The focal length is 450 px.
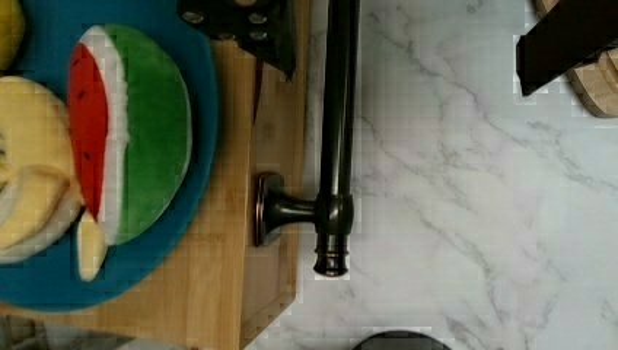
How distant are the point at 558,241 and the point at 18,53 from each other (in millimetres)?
422

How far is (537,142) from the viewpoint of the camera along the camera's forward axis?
0.359 metres

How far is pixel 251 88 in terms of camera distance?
10.85 inches

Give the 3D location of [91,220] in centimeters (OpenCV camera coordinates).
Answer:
(-13.7, 3.1, 27.6)

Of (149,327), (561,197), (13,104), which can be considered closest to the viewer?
(13,104)

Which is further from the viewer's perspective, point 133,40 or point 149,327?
point 149,327

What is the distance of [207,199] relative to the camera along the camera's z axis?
0.282 m

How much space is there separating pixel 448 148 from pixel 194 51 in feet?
0.718

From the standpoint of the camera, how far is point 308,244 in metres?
0.407

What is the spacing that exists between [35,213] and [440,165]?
11.46 inches

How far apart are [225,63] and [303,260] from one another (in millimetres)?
201

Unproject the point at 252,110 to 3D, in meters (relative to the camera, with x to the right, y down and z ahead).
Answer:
(-0.039, -0.037, 0.279)

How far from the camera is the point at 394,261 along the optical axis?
0.389 meters

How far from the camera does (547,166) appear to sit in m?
0.358

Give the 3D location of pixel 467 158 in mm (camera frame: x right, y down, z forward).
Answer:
(125, -10, 372)

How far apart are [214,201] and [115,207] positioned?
0.194ft

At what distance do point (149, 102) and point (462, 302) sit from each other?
29.0 cm

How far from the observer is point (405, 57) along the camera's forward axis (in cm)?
38.2

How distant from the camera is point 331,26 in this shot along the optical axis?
0.304 meters

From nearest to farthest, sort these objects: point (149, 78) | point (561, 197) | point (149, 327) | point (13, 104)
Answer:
point (149, 78) → point (13, 104) → point (149, 327) → point (561, 197)

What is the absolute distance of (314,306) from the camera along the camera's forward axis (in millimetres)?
406

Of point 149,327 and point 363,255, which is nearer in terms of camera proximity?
point 149,327

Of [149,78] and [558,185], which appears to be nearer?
[149,78]
